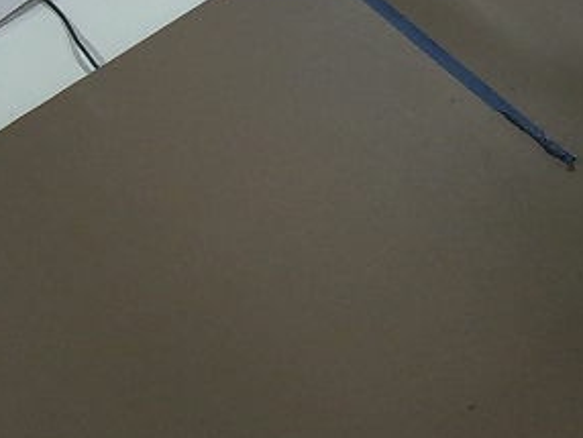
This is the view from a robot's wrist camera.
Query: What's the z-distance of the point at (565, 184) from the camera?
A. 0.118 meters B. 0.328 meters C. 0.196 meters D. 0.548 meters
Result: D.
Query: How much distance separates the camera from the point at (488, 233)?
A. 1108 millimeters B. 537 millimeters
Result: B.
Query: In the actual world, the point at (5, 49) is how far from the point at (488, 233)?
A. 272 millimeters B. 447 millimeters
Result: B.
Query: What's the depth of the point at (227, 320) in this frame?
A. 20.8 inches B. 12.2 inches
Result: A.
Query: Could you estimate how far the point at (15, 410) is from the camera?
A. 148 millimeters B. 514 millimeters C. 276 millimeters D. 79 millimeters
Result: B.
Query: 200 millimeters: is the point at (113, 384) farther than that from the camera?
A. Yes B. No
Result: A.
